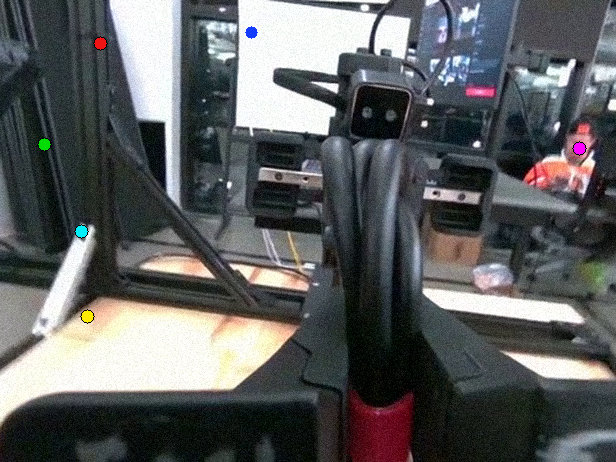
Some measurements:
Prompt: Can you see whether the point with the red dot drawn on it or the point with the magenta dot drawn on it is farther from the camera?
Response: I think the point with the magenta dot drawn on it.

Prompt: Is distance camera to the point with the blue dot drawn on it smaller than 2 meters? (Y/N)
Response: N.

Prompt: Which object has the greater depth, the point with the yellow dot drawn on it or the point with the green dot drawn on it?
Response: The point with the green dot drawn on it is deeper.

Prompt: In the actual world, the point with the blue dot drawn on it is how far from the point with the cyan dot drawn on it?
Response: Estimated: 2.50 meters.

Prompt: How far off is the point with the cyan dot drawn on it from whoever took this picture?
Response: Approximately 0.58 meters.

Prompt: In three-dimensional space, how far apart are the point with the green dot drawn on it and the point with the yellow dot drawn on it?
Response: About 2.33 meters apart.

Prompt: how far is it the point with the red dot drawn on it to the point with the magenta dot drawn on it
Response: Just about 2.91 meters.

